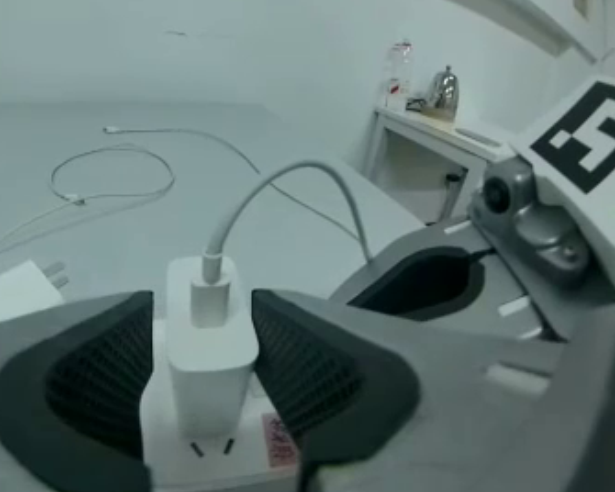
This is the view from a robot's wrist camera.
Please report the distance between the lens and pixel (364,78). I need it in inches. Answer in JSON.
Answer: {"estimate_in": 42.0}
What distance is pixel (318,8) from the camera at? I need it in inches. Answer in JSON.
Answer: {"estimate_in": 32.3}
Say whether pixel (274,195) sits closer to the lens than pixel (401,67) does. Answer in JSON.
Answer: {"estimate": true}
